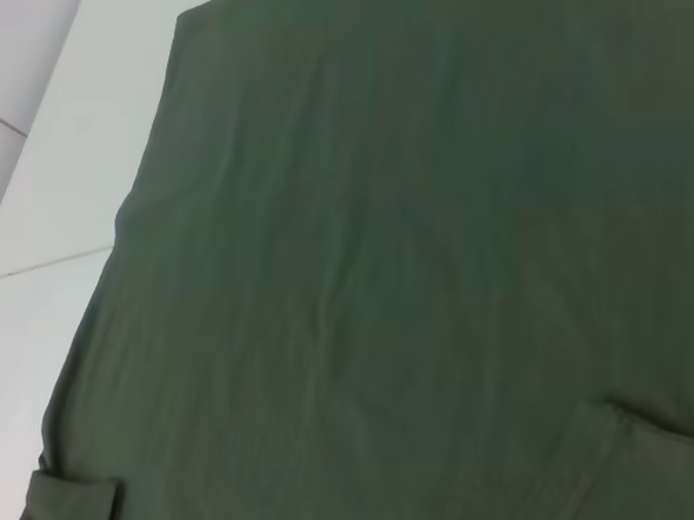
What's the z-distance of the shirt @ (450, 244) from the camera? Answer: 41.4 centimetres.
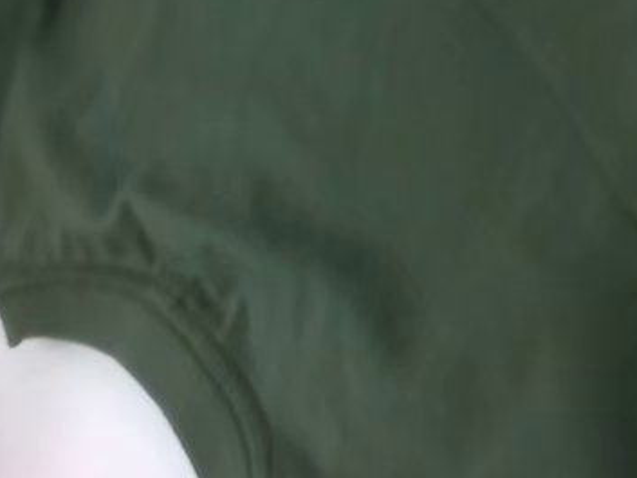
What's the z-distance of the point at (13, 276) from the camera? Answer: 41.5 centimetres.
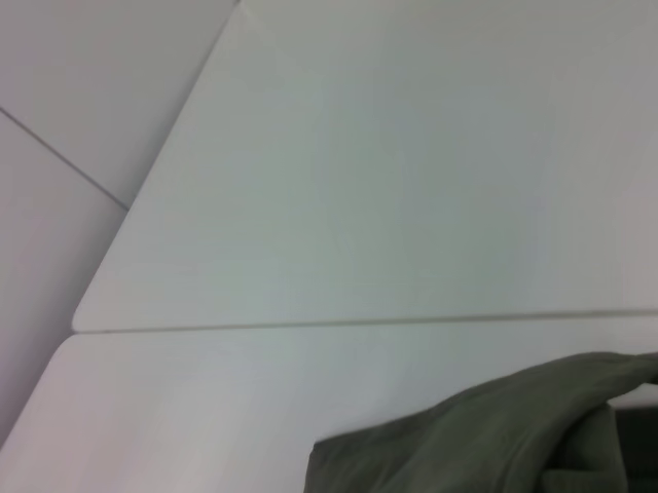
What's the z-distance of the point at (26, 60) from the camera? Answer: 69.7 centimetres.
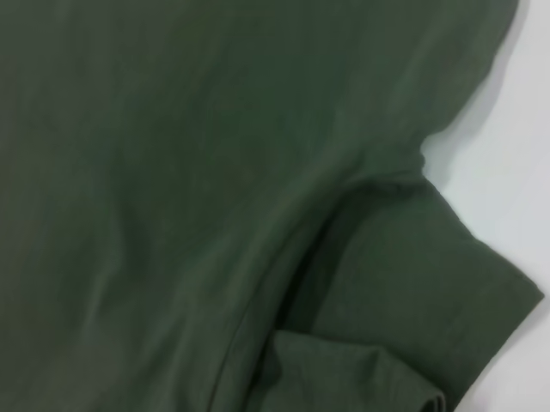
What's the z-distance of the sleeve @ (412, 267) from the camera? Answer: 23.0 centimetres.
